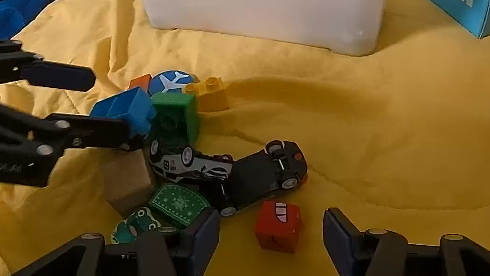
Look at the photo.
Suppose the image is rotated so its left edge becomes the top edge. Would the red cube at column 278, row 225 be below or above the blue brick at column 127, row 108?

below

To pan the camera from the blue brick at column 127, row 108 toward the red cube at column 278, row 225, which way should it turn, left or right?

right

